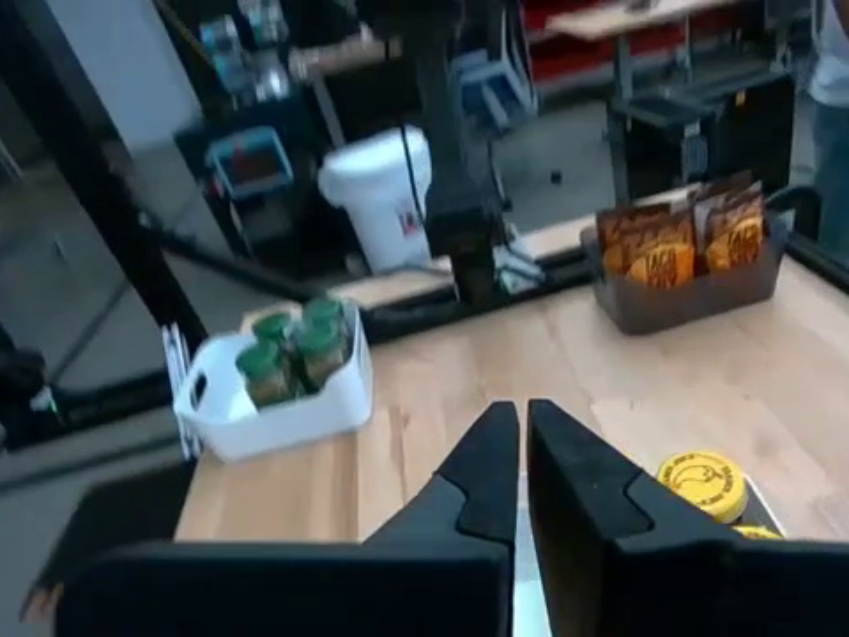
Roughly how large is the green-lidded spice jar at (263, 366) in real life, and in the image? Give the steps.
Physical size: about 6.1 cm
Edge pixels: (255, 346), (278, 402)
Size in the image = sqrt((278 - 255)^2 + (402 - 346)^2) = 61 px
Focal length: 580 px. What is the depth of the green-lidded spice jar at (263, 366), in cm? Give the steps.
Depth = focal length * physical size / size in the image = 580 * 6.1 / 61 = 58.0 cm
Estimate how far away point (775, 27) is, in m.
3.516
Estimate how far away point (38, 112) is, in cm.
54.2
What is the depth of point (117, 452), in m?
2.093
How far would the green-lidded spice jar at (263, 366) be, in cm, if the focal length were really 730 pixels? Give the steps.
Depth = focal length * physical size / size in the image = 730 * 6.1 / 61 = 73.0 cm
